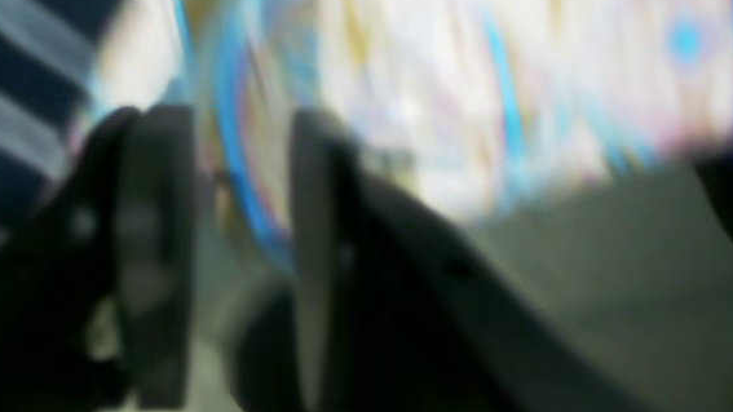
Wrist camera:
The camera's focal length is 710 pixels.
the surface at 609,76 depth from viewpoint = 22.3 cm
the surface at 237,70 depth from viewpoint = 17.8 cm
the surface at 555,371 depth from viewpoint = 7.0 cm
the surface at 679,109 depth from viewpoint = 23.3 cm
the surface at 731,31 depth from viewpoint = 23.8 cm
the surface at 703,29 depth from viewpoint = 23.5 cm
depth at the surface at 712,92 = 23.7 cm
